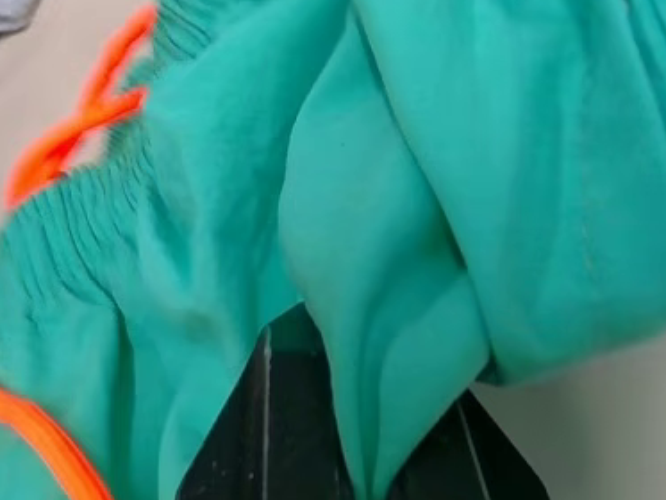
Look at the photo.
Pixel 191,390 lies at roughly 110 millimetres from the camera.
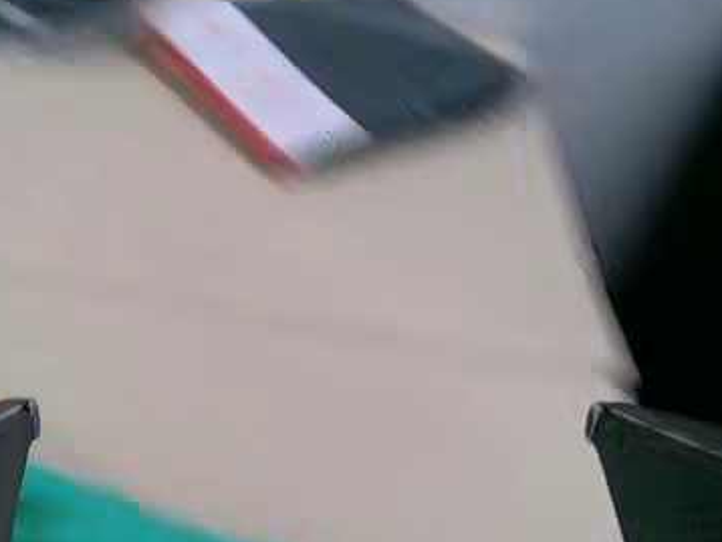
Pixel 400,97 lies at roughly 551 millimetres from the camera.
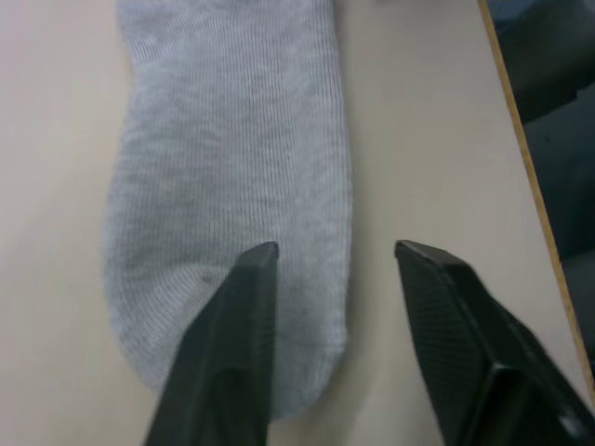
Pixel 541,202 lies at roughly 132 millimetres from the camera.
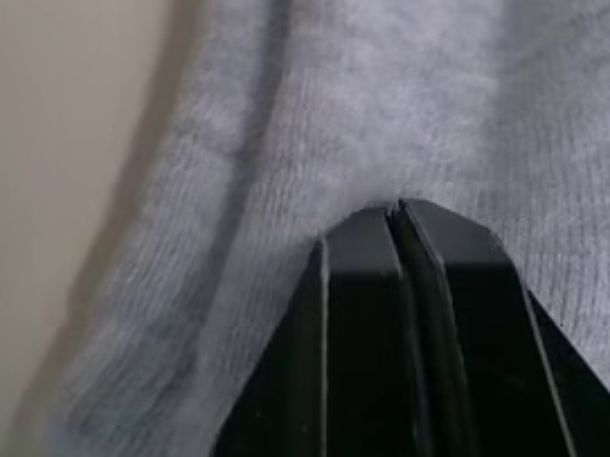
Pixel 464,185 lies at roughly 99 millimetres from the camera.
